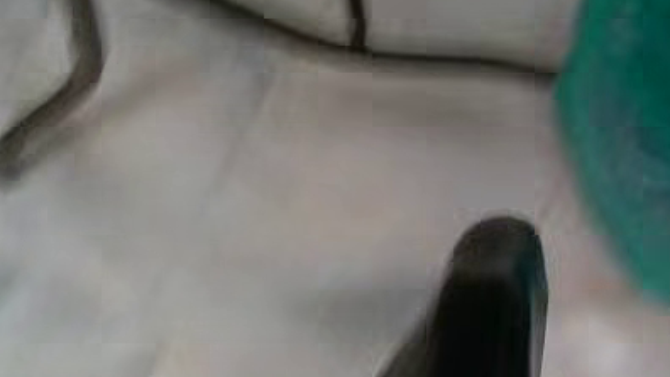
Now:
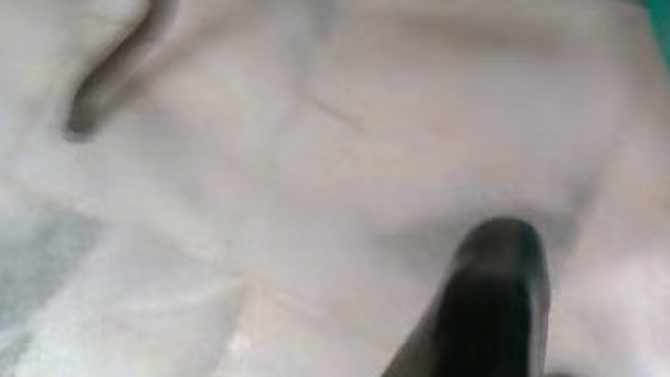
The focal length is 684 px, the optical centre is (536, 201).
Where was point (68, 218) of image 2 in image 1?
out of view
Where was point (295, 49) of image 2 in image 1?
[227, 114]
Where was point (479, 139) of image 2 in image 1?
[400, 215]
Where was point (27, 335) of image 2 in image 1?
out of view
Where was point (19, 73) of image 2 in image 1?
out of view
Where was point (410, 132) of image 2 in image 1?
[333, 204]
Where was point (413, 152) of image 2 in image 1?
[335, 224]
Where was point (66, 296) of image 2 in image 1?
out of view
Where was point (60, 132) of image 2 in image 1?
out of view
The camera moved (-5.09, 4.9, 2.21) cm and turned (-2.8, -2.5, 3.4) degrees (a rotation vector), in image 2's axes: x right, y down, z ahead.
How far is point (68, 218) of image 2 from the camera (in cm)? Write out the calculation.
Same point in image 1: out of view, so can't triangulate
Depth ≈ 71.4 cm
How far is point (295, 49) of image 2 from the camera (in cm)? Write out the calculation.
Same point in image 1: (227, 114)
Lens distortion: small
Corrected for the turn = (227, 114) rotated by (2.8, 2.5, -3.4) degrees = (255, 99)
Shift in y = 99 − 49 = 50 px
Pixels from centre = 99 − 201 = -102 px
Depth = (focal length × move down − pixels from centre × move ahead) / shift = (684 × 4.9 − (-102) × 2.21) / 50 = (3351.6 − (-225.42)) / 50 = 3577.02 / 50 = 71.5 cm
